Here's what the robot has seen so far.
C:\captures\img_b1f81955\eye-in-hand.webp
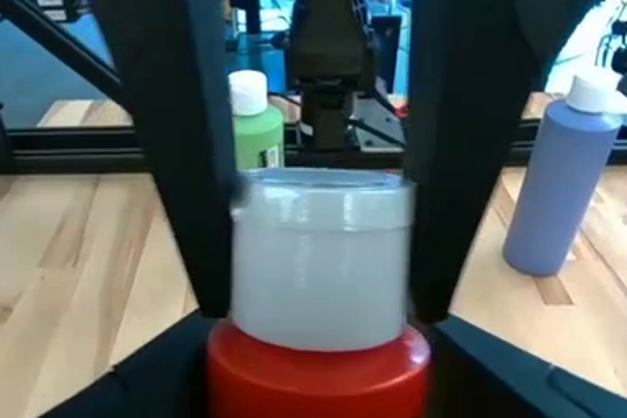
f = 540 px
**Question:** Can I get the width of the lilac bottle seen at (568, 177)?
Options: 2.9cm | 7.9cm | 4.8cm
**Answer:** 4.8cm

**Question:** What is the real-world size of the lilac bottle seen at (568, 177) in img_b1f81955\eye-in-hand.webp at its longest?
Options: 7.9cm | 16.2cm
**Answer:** 16.2cm

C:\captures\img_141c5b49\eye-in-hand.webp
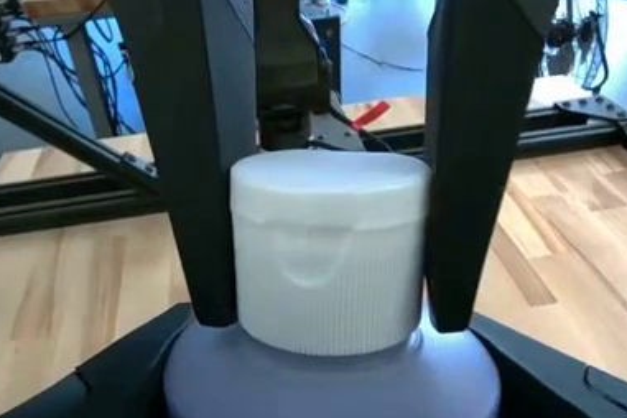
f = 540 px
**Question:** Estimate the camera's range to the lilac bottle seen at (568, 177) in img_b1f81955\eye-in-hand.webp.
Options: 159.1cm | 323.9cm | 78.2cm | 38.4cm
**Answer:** 38.4cm

